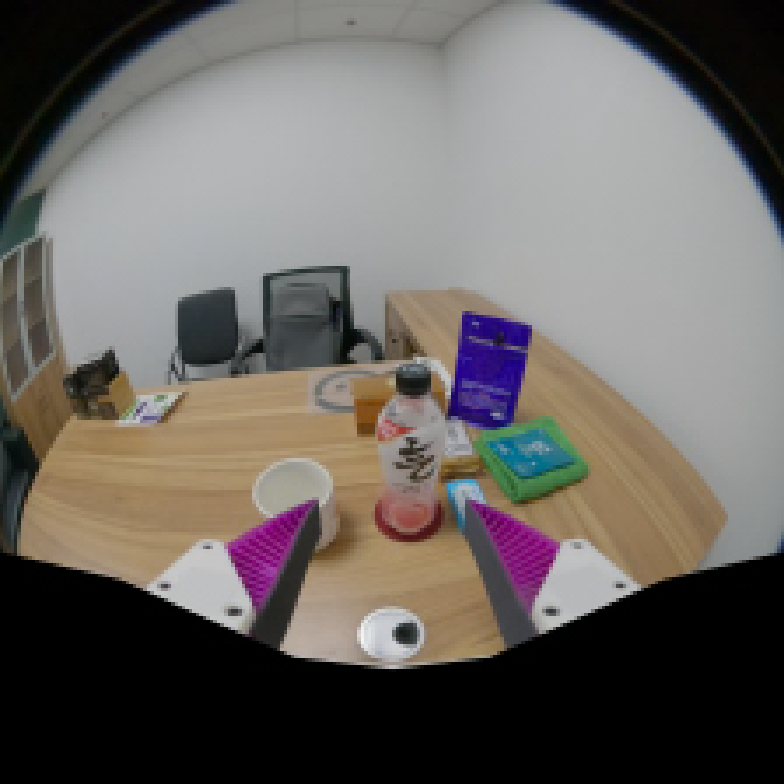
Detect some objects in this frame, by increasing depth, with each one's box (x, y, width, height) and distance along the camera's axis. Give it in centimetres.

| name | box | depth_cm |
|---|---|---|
| clear plastic bottle | [374, 364, 70, 175] | 26.2 |
| white mug | [252, 458, 88, 95] | 34.4 |
| green cloth | [472, 416, 116, 88] | 36.7 |
| small blue box | [444, 480, 42, 52] | 38.5 |
| blue packet | [486, 430, 88, 50] | 42.1 |
| purple pouch | [448, 312, 84, 118] | 48.9 |
| wooden box | [354, 371, 94, 63] | 49.2 |
| black office chair | [242, 266, 143, 105] | 120.5 |
| black office chair | [168, 287, 80, 95] | 136.0 |

